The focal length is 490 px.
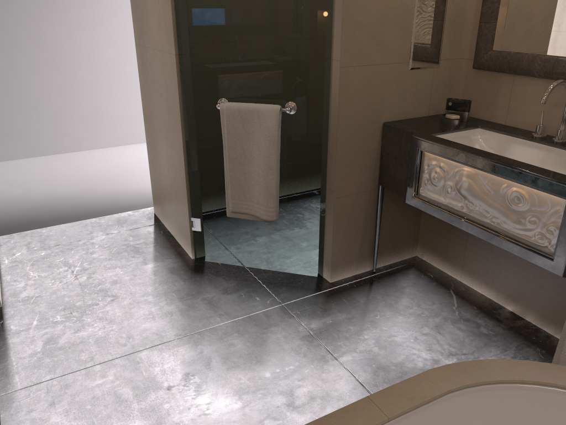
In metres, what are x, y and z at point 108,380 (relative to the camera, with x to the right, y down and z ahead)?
(-0.71, 0.68, 1.99)

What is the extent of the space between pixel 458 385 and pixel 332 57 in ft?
5.11

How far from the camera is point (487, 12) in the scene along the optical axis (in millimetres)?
2338

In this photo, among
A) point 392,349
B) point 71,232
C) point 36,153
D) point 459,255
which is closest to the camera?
point 392,349

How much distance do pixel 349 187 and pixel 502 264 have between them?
0.84 metres

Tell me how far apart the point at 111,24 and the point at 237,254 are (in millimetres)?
2659

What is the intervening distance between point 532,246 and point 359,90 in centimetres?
103

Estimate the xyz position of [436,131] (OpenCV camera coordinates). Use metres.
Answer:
(0.71, -0.37, 2.28)

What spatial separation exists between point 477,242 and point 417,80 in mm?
887

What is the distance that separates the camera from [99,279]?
2.71 m

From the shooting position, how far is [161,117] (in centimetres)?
290

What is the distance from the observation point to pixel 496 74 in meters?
2.41

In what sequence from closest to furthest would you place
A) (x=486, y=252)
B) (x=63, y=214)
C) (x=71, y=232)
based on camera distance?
(x=486, y=252)
(x=71, y=232)
(x=63, y=214)

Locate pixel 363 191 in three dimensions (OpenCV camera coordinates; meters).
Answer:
(0.42, -0.11, 2.56)

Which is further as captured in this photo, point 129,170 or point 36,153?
point 36,153

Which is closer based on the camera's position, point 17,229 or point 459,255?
point 459,255

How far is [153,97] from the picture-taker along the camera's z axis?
9.76 ft

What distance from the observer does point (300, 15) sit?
5.32m

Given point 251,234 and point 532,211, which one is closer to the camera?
point 532,211

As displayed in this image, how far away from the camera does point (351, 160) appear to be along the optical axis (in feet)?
8.05

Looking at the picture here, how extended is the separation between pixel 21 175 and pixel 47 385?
292 cm

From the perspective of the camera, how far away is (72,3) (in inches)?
179

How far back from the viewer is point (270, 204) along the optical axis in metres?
2.49
